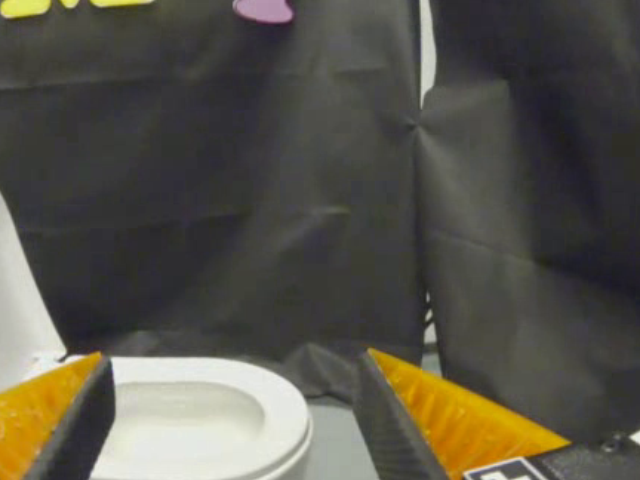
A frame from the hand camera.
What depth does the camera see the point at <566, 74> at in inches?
25.4 in
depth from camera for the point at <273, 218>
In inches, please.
49.5 in
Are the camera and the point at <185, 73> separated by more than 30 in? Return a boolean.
true
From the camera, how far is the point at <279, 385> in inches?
25.6 in
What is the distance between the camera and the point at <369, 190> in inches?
48.3 in
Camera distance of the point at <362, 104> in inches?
45.1 in
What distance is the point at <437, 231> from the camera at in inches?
45.1 in
